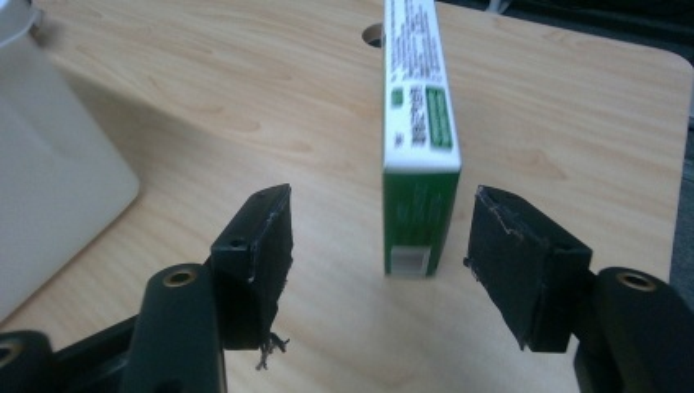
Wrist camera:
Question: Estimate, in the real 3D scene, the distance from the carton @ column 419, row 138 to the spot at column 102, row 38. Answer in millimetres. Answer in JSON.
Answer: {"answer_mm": 408}

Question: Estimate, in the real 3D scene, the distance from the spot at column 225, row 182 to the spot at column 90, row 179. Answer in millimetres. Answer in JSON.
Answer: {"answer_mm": 76}

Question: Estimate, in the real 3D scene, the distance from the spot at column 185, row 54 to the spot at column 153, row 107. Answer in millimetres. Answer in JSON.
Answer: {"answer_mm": 80}

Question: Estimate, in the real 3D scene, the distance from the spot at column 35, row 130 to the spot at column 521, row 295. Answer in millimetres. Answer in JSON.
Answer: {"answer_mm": 214}

